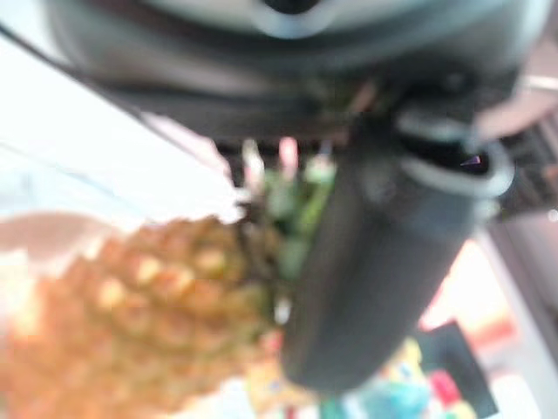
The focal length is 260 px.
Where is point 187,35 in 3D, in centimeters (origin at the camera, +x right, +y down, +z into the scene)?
(-1.9, -3.4, 4.8)

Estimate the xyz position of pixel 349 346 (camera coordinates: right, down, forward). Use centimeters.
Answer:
(1.5, 3.2, 6.8)

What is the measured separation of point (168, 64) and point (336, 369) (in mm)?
83

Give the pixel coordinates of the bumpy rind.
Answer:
(131,306)

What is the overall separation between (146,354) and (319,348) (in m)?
0.066

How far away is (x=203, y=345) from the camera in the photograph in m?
0.101

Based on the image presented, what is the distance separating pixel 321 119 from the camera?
0.212 feet

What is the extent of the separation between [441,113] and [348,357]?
0.061 metres

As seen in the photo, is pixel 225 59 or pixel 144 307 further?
pixel 144 307

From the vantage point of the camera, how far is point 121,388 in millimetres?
92

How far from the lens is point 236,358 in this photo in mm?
109

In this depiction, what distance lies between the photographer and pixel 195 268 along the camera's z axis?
111mm

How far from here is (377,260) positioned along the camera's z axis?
51mm

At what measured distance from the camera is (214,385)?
110 millimetres

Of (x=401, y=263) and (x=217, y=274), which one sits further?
(x=217, y=274)

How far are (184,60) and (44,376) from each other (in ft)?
0.388

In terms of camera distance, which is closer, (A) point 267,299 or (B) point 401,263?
(B) point 401,263

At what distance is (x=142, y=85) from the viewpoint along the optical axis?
0.191 feet
